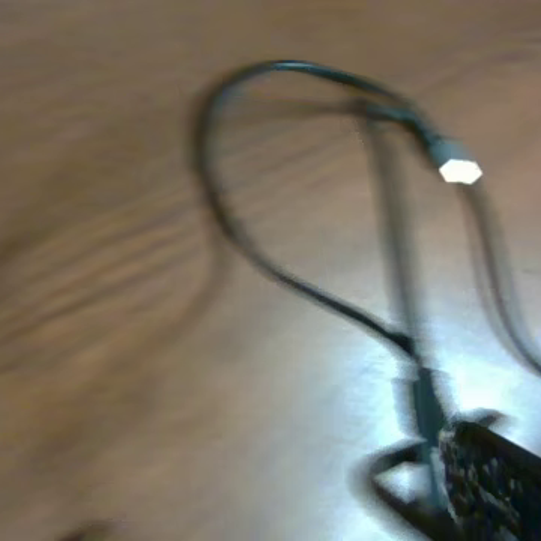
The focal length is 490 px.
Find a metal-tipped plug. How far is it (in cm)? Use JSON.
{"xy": [457, 167], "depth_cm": 34.0}
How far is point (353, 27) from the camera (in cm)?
33.5
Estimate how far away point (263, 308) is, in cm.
26.3
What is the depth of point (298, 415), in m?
0.256
